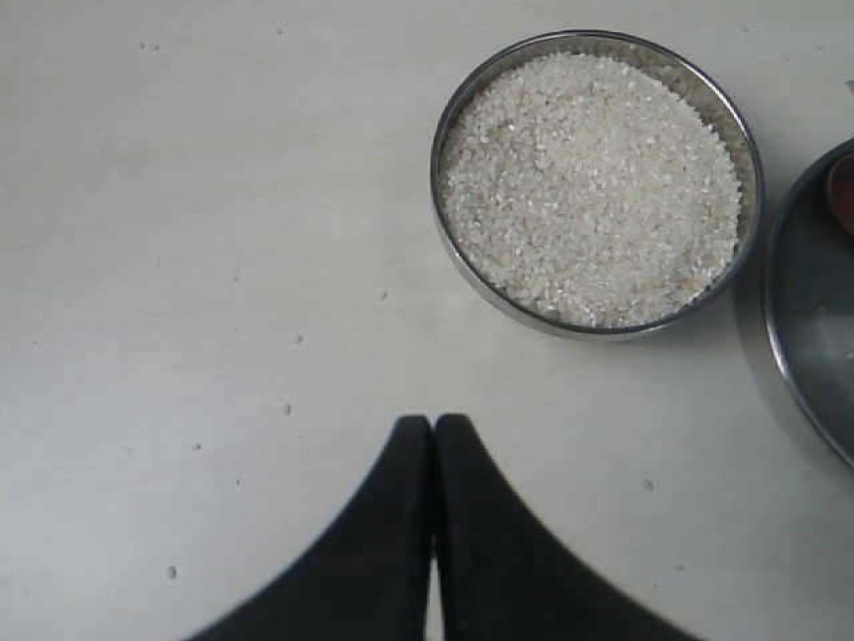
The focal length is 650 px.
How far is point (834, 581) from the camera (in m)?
0.290
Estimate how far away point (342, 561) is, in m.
0.072
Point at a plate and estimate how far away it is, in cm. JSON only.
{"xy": [814, 335], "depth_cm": 31.5}
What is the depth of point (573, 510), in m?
0.297
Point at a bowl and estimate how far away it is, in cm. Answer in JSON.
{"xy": [461, 120], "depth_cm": 29.3}
